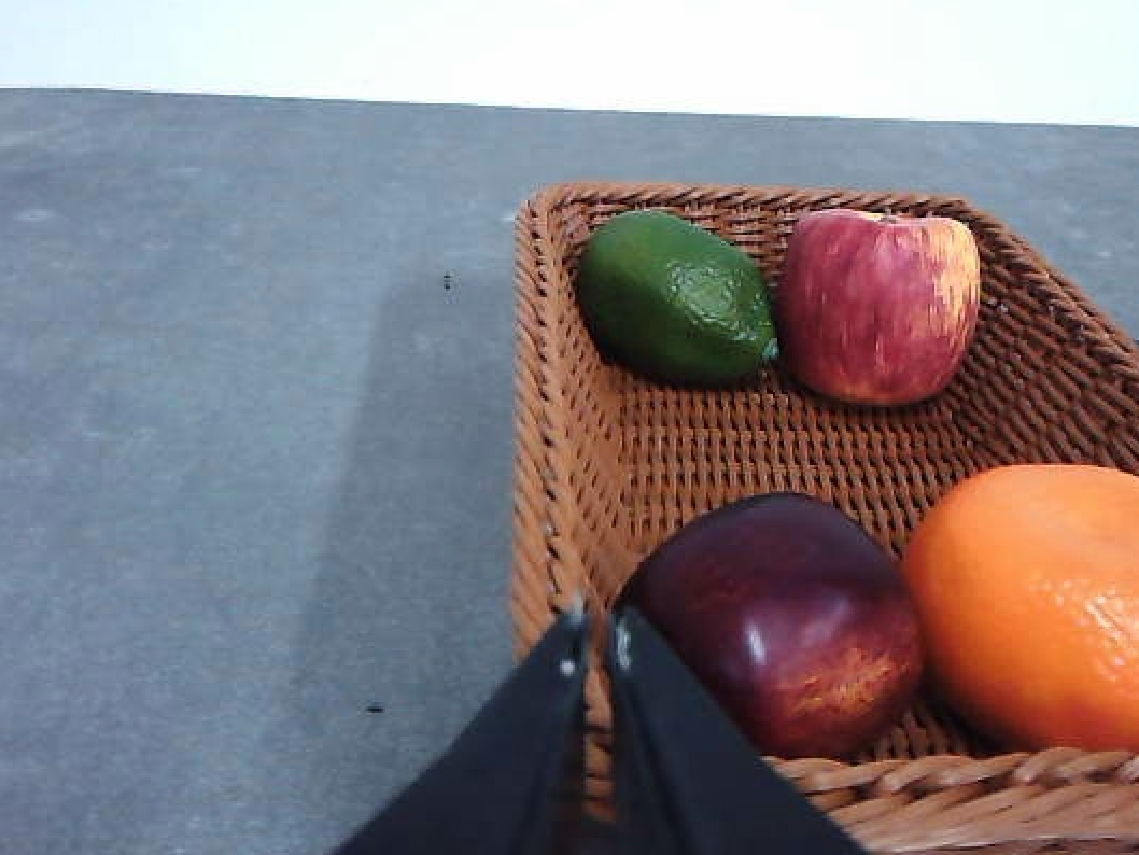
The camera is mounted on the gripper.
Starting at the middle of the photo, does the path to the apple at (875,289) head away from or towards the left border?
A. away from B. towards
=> A. away from
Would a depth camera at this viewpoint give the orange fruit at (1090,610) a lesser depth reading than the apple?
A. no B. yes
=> B. yes
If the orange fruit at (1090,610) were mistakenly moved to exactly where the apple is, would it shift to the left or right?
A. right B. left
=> B. left
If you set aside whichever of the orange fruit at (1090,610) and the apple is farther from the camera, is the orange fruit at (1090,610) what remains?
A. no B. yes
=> B. yes
